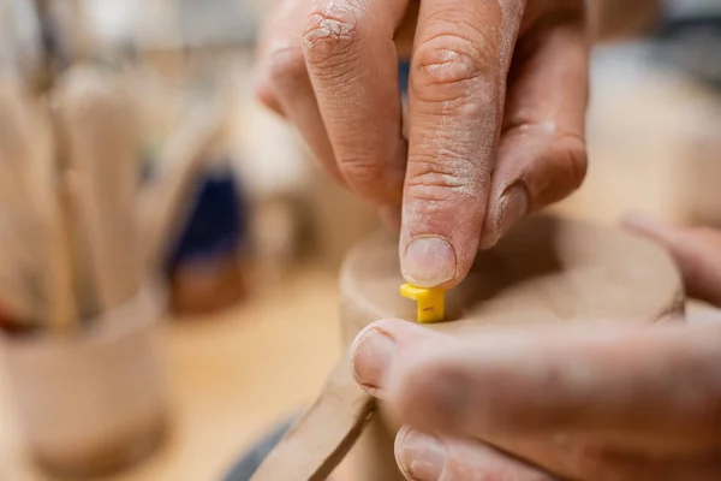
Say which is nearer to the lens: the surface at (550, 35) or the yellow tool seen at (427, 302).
the yellow tool seen at (427, 302)
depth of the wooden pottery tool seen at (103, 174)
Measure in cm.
46.5 cm
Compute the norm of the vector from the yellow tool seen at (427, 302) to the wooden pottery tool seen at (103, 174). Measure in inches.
8.2 in
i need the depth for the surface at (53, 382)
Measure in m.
0.477 m
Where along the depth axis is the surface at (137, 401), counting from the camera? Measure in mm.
498 mm
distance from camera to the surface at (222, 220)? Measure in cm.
62.5 cm
